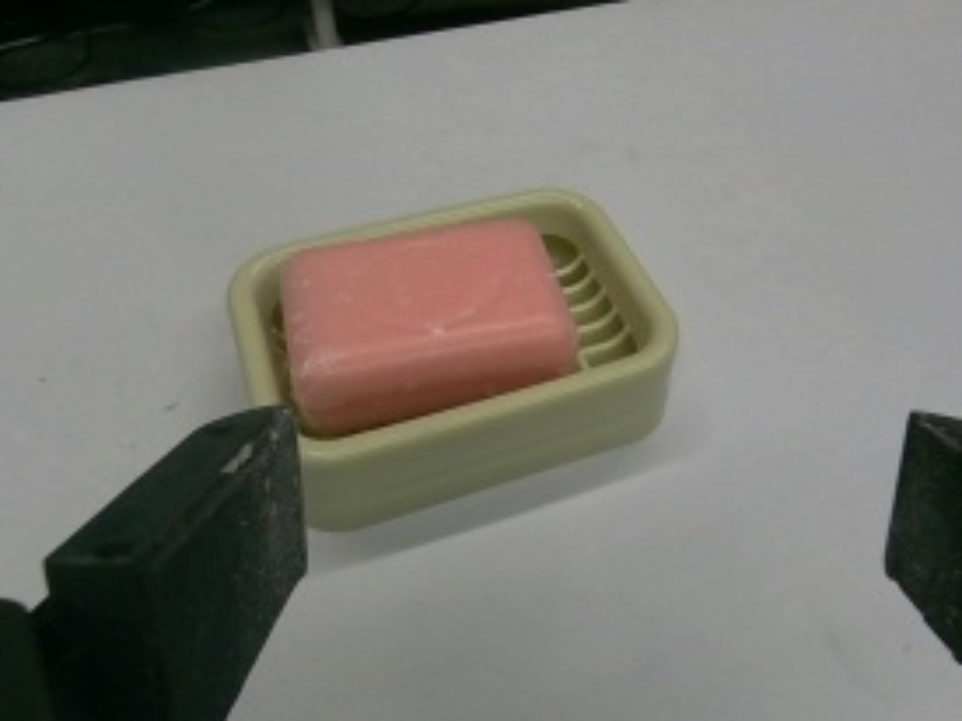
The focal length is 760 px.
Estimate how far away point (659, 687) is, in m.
0.19
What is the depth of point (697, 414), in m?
0.24
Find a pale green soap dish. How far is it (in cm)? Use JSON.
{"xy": [383, 470], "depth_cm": 19.8}
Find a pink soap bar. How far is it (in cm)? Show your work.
Location: (425, 309)
Edge pixels: (290, 347), (566, 304)
Size in pixels = sqrt((566 - 290)^2 + (347 - 304)^2) = 279 px
Real size: about 7.5 cm
Distance = focal length * real size / size in pixels = 760 * 7.5 / 279 = 20.4 cm
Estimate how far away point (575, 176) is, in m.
0.31
